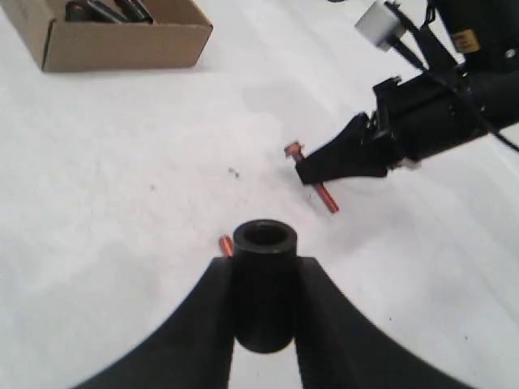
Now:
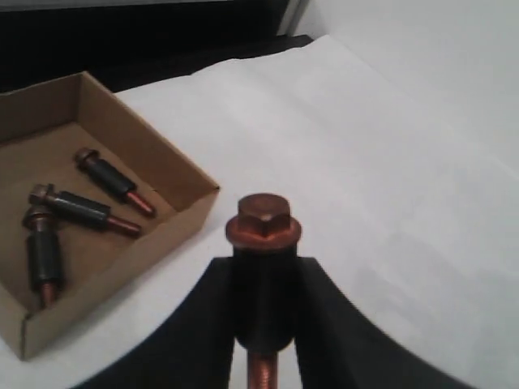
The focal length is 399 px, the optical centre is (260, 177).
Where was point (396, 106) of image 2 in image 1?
[396, 71]
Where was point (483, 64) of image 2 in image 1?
hidden
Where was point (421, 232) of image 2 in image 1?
hidden
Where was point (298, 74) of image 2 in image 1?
[313, 21]
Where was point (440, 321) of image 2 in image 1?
[364, 194]
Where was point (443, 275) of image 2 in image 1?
hidden
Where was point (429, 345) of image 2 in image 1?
[347, 200]
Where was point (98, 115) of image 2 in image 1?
out of view
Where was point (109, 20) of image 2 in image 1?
out of view
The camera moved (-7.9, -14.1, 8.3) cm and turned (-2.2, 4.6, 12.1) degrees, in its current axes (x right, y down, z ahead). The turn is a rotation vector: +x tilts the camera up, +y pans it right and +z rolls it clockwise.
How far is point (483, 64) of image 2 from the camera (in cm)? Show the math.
In image 1: hidden, so can't triangulate
Depth ≈ 62.5 cm
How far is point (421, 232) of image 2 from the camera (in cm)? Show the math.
In image 1: hidden, so can't triangulate
Depth ≈ 42.4 cm
